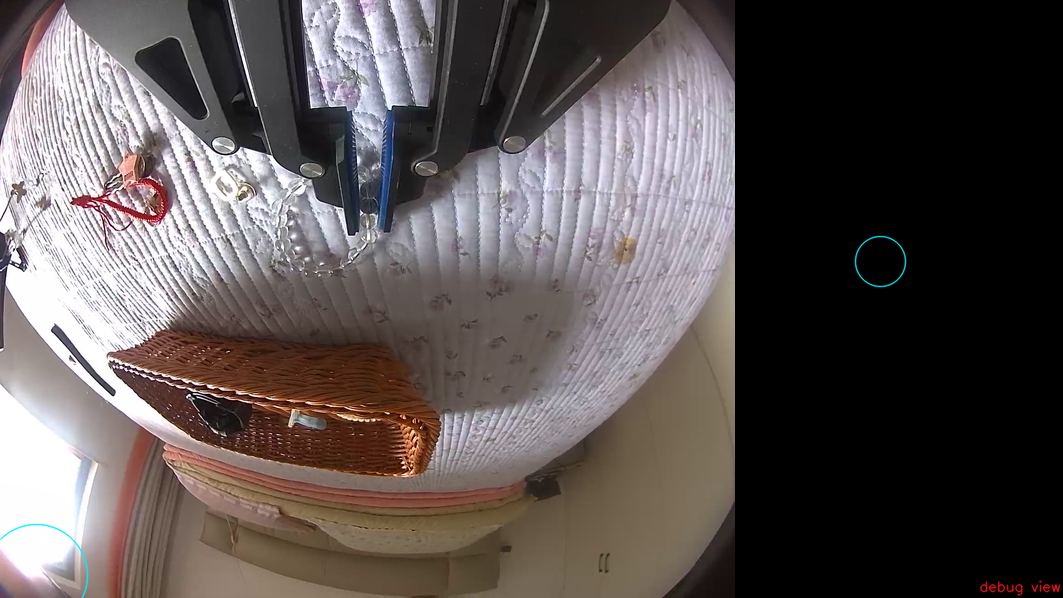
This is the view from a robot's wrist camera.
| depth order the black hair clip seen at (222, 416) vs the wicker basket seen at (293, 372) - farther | black hair clip |
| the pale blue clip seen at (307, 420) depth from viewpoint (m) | 0.25 |
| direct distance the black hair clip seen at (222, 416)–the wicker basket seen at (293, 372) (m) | 0.13 |
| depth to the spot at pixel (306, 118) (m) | 0.07 |
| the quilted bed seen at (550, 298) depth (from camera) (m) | 0.15 |
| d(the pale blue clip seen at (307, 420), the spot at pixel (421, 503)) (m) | 0.88 |
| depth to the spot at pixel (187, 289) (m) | 0.18 |
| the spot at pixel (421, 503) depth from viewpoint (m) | 0.81 |
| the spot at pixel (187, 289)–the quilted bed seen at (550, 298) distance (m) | 0.25 |
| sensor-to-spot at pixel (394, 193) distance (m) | 0.09 |
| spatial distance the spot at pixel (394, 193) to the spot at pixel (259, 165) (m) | 0.07 |
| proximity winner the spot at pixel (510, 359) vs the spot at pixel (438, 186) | spot at pixel (438, 186) |
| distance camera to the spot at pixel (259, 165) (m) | 0.11 |
